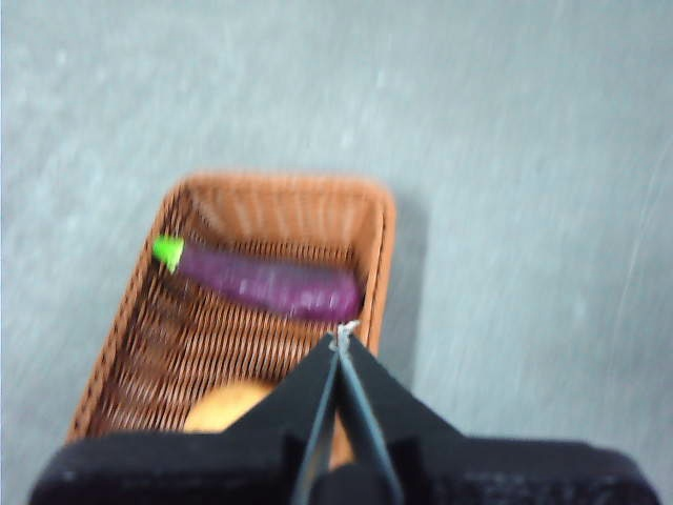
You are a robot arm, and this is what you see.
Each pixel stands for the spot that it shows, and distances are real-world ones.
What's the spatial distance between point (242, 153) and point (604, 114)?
34.9 cm
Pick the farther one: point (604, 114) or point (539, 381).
Point (604, 114) sits farther back.
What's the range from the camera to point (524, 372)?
About 34.8 cm.
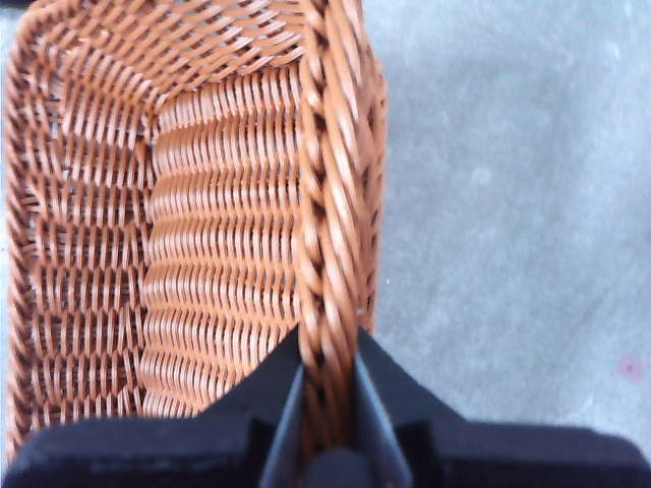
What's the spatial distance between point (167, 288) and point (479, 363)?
16.6 cm
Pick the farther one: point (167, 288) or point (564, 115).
Point (564, 115) sits farther back.
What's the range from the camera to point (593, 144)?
About 25.4 cm.
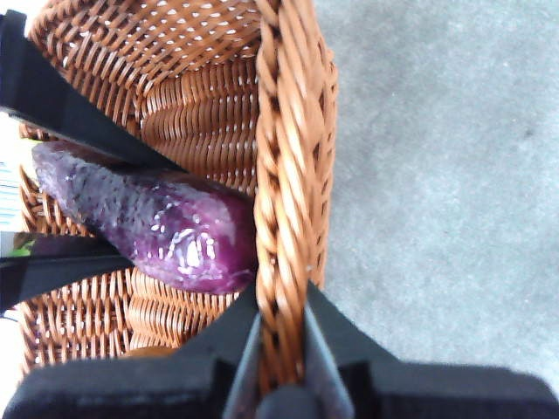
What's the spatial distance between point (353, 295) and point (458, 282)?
6.0 cm
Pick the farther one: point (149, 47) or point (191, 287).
Point (149, 47) sits farther back.
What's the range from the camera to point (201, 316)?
About 19.9 cm.
